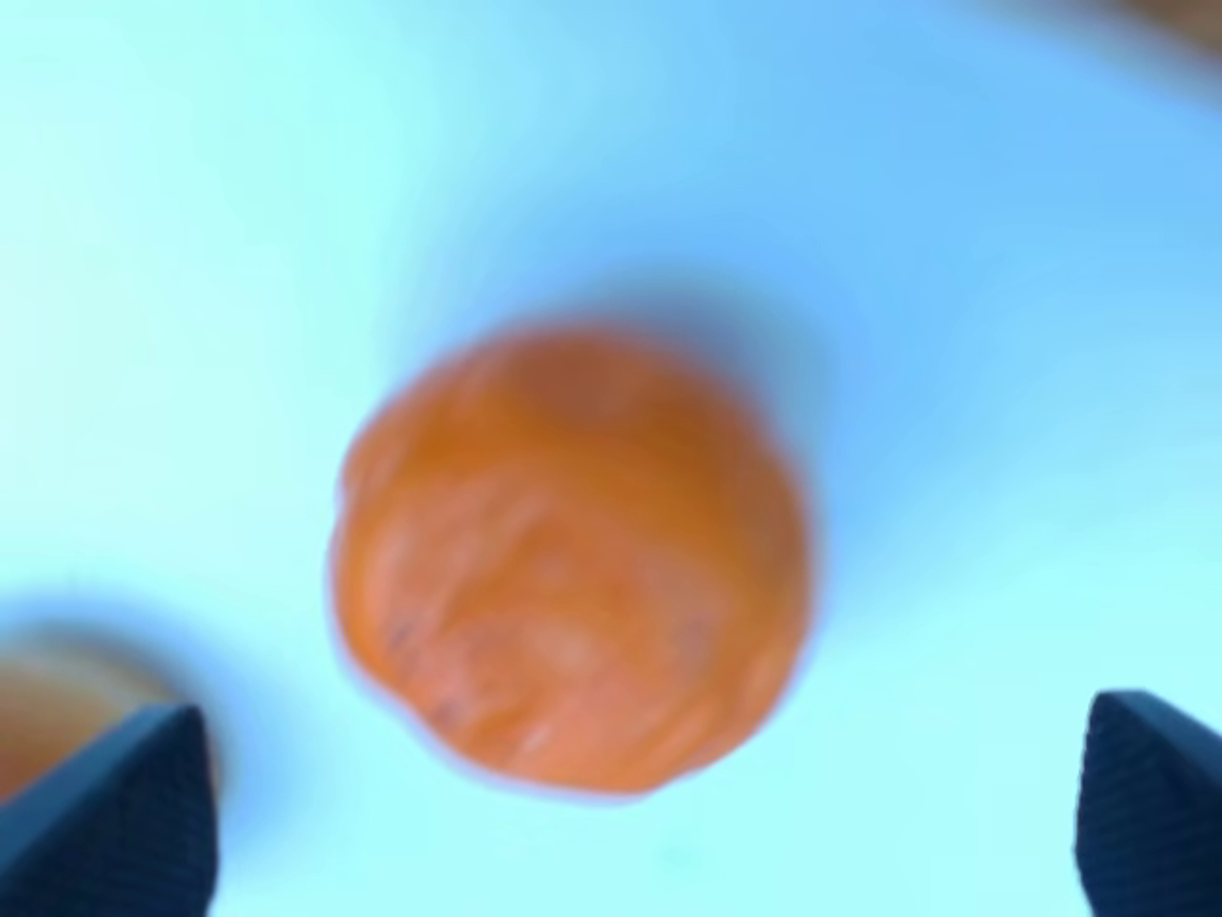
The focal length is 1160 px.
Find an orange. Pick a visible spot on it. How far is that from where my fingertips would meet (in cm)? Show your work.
Where the fingertips would meet: at (639, 749), depth ≈ 12.0 cm
Orange: at (573, 602), depth ≈ 17.9 cm
Ahead = object depth - fingertip depth = 17.9 - 12.0 = 5.9 cm
Right of the fingertips ≈ -0.9 cm
Down from the fingertips ≈ -0.8 cm
Straight-line distance = √(ahead² + right² + down²) = √(5.9² + (-0.9)² + (-0.8)²) = 6.0 cm
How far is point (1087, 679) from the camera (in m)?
0.231
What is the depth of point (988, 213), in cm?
19.5
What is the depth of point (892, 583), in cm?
22.4
